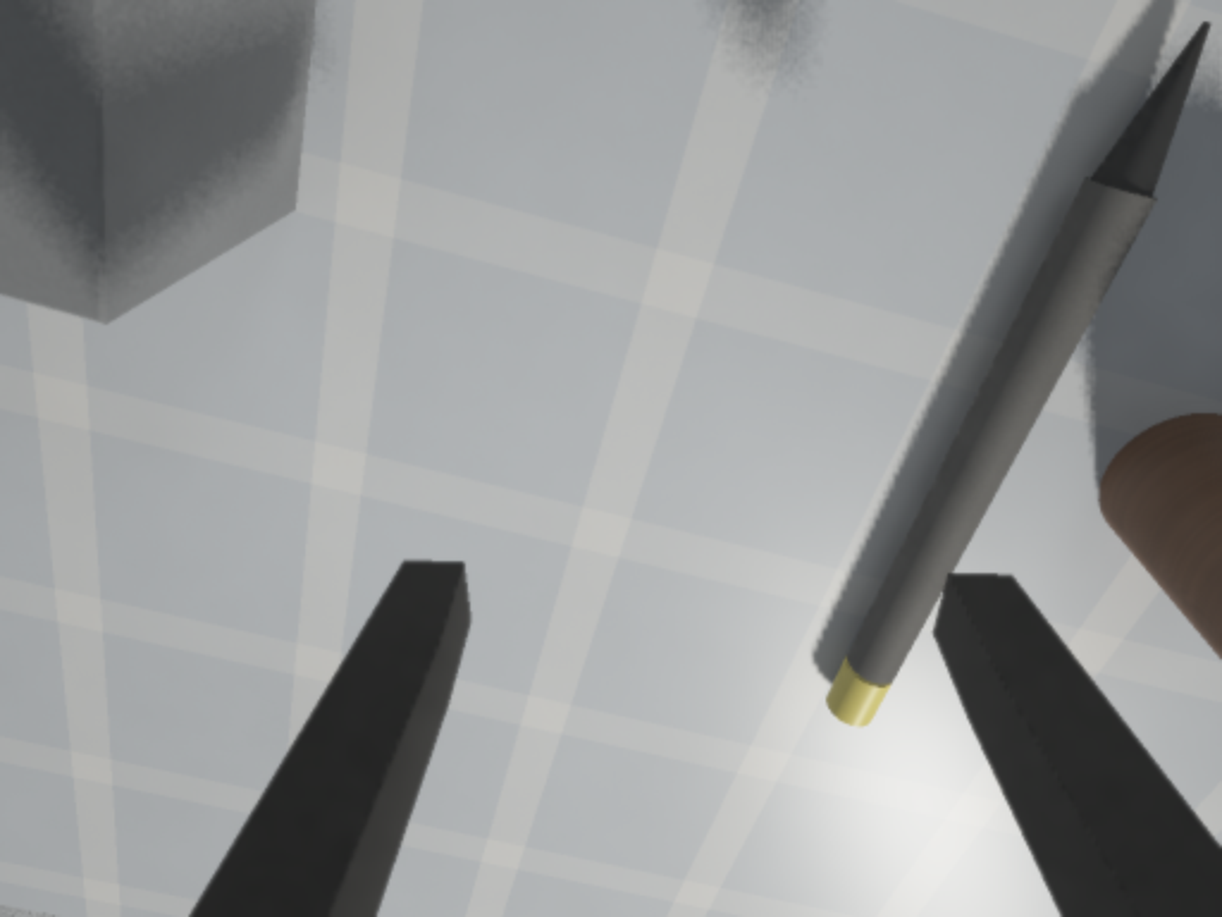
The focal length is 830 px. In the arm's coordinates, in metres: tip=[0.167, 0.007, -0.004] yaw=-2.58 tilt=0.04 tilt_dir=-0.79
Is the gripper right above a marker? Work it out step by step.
Marker: at (1015, 390)
Going straight down, the gripper lands at: (689, 423)
Gap right in the image ≈ 0.057 m
Gap up in the image ≈ 0.013 m
Image right, in the arm's axes = (cos(yaw), sin(yaw)) = (cos(-2.58), sin(-2.58)) = (-0.846, -0.533)
Image up, in the arm's axes = (-sin(yaw), cos(yaw)) = (0.533, -0.846)
Move = gap right × image right + gap up × image up = 0.057 × (-0.846, -0.533) + 0.013 × (0.533, -0.846) = (-0.041, -0.041) m
New position = tip + move = (0.167, 0.007) + (-0.041, -0.041) = (0.126, -0.034) m
Length of the move = √((-0.041)² + (-0.041)²) = 0.058 m
Lined up (within 0.02 m)? 0.058 ≥ 0.02, so no
